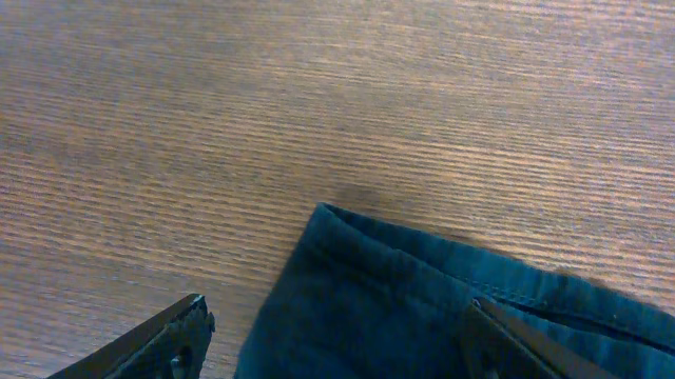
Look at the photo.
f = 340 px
### how far ahead of the gripper tips is the navy garment seen at 378,285 along its axis
Answer in cm.
1.9

### how far left-right is the navy garment seen at 378,285 relative to the hand
Answer in cm. Use signs: + is left.
-1.5

